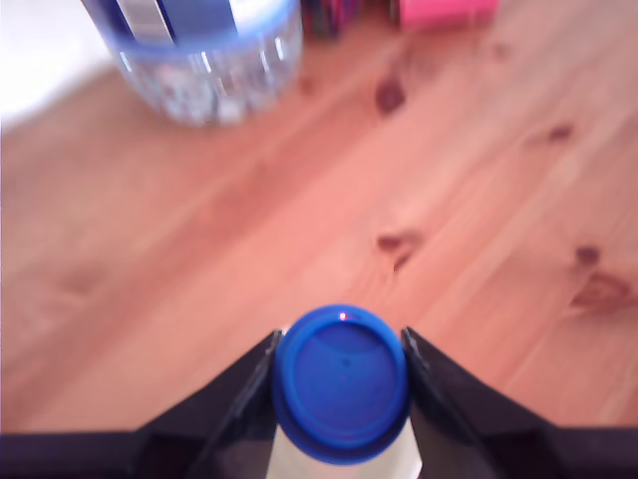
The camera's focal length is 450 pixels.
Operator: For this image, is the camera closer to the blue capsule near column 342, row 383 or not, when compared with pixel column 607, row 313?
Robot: yes
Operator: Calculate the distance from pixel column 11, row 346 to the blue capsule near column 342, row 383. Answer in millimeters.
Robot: The distance is about 268 mm.
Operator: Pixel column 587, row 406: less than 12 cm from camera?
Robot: no
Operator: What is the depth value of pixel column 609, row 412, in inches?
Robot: That's 9.9 in.
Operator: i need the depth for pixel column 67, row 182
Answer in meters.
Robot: I'd say 0.347 m.
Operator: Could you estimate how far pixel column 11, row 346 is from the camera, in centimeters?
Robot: It's 28.5 cm away.
